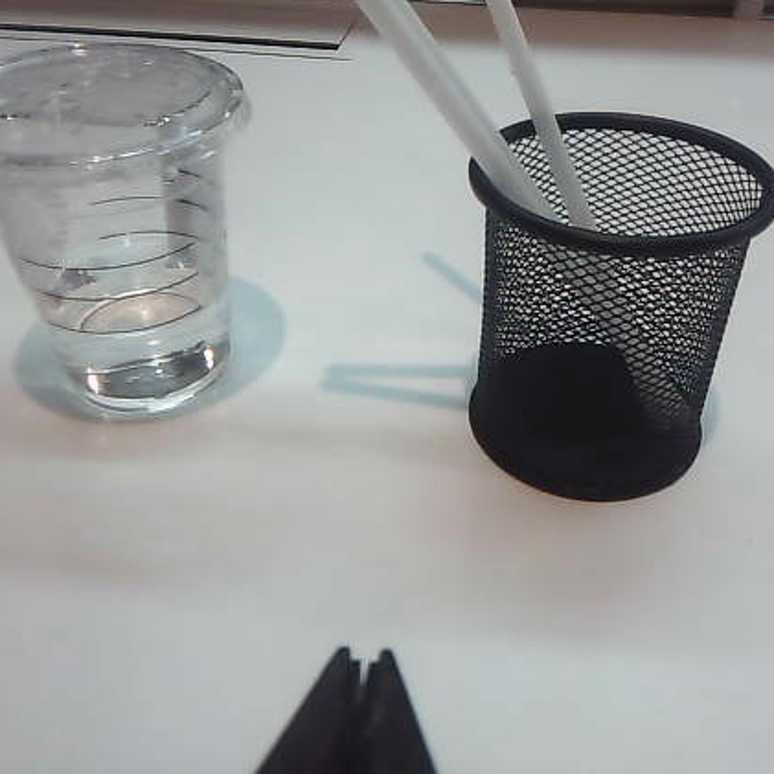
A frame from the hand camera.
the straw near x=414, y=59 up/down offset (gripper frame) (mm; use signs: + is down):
-34
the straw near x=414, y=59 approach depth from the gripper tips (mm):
166
